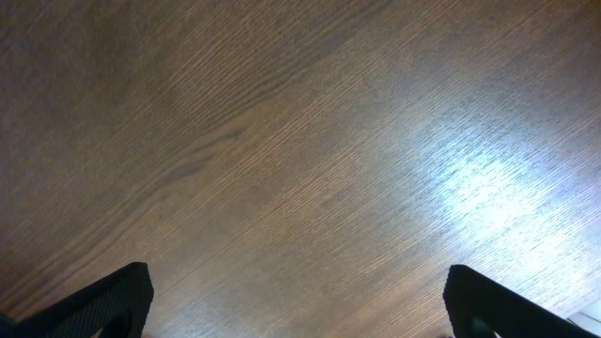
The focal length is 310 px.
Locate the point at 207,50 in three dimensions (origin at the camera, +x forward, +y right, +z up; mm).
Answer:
(248, -74, 96)

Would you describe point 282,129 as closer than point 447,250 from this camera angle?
Yes

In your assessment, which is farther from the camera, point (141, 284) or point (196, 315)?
point (196, 315)

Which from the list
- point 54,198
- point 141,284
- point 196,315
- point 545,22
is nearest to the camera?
point 141,284

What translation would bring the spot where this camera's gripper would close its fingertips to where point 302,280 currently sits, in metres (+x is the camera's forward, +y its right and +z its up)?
(0.217, 0.005, -0.080)

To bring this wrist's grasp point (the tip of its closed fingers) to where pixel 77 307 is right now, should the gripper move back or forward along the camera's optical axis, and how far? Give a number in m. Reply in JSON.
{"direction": "back", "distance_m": 0.029}

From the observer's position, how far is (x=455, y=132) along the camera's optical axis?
0.889 feet

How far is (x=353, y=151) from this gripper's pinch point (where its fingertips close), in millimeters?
193

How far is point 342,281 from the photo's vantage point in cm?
31.3

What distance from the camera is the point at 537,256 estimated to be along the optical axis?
0.31 m

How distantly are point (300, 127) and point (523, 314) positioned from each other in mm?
218

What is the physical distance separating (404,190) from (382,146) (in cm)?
4.8

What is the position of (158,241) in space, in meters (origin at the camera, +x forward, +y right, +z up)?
(0.296, -0.136, -0.072)

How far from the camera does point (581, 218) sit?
29.8cm

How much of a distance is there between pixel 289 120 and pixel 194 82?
0.281ft

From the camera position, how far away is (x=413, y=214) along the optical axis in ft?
0.96

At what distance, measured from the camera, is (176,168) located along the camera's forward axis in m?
0.28

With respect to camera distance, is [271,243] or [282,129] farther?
[271,243]

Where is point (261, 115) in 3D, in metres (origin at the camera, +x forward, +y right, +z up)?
(0.263, -0.031, 0.046)

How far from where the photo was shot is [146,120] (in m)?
0.26

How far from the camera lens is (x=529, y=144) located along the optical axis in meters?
0.28

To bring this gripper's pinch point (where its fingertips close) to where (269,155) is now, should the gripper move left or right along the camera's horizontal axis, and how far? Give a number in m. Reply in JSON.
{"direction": "left", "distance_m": 0.026}

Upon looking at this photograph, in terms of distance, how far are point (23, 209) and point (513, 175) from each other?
1.513 feet

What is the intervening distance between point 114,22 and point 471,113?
30.8 cm

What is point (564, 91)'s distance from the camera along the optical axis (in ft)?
0.86

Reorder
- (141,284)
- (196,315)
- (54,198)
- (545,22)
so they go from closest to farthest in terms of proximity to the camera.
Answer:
(141,284) < (545,22) < (54,198) < (196,315)
